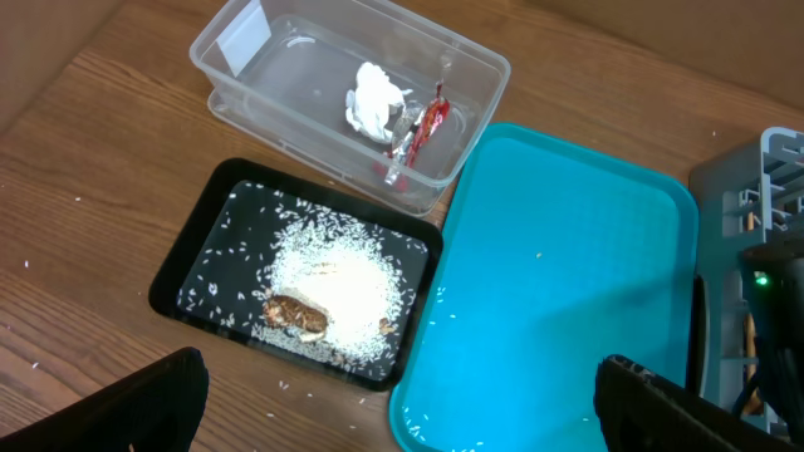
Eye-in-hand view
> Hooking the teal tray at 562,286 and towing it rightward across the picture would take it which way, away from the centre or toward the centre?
away from the centre
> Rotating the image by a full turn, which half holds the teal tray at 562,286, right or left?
right
